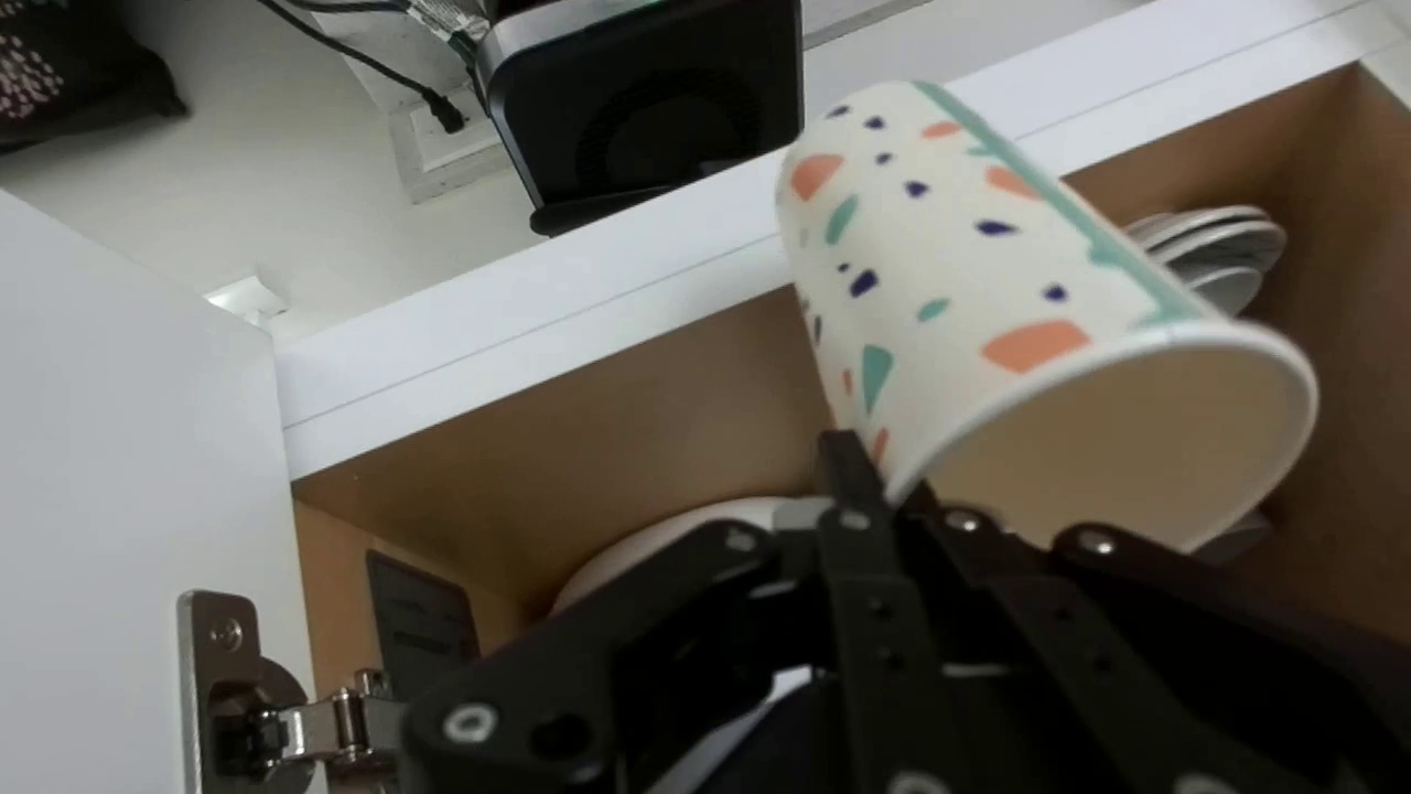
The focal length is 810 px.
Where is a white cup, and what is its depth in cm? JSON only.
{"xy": [948, 248], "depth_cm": 15.6}
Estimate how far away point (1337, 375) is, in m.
0.302
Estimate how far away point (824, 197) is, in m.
0.191
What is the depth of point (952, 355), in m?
0.140
